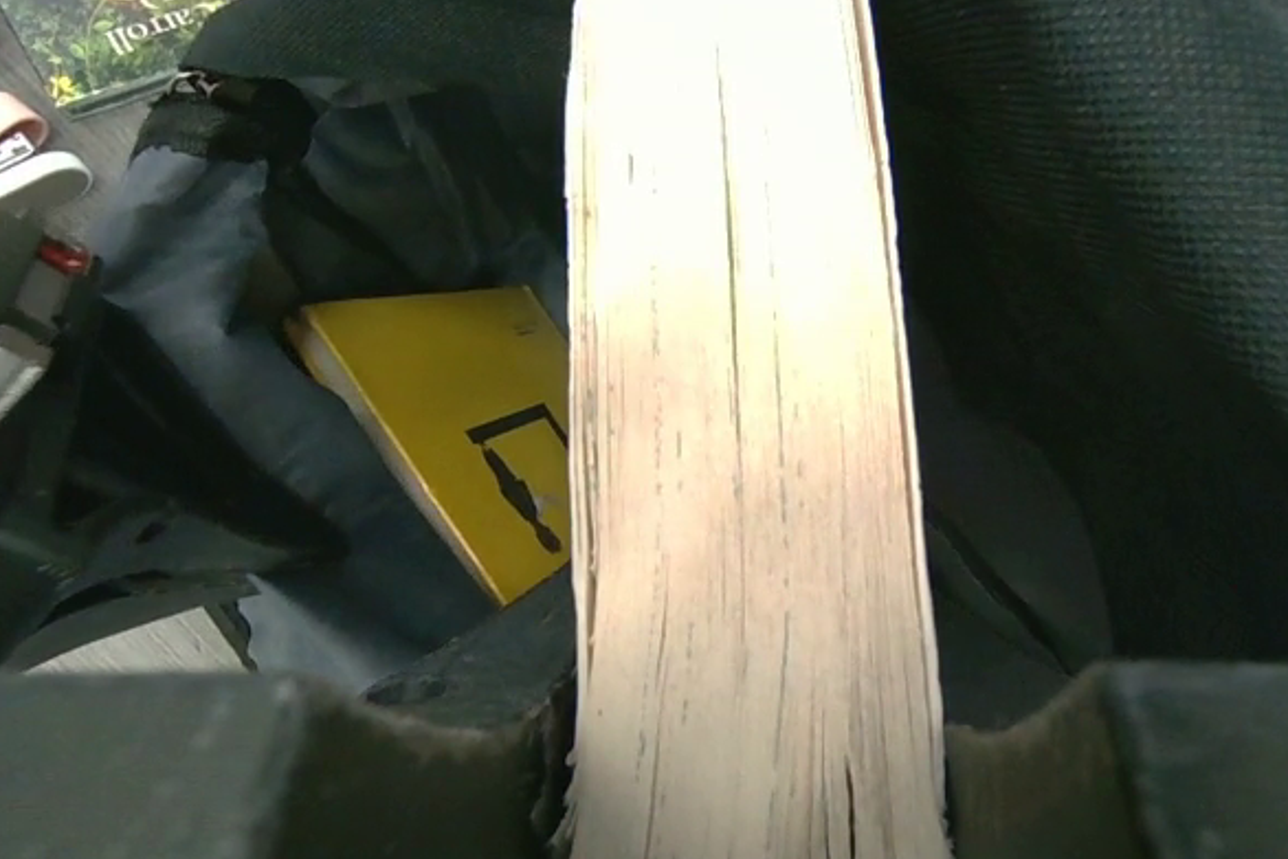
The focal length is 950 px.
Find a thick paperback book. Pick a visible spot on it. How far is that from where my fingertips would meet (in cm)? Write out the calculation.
Where the fingertips would meet: at (748, 519), depth ≈ 14.9 cm
Thick paperback book: at (733, 321), depth ≈ 8.8 cm
Ahead = object depth − fingertip depth = 8.8 − 14.9 = -6.1 cm
Right of the fingertips ≈ 0.0 cm
Down from the fingertips ≈ -2.5 cm
Total distance = √(ahead² + right² + down²) = √((-6.1)² + 0.0² + (-2.5)²) = 6.6 cm
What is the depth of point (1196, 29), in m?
0.100
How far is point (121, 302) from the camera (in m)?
0.209
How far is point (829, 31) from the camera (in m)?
0.096
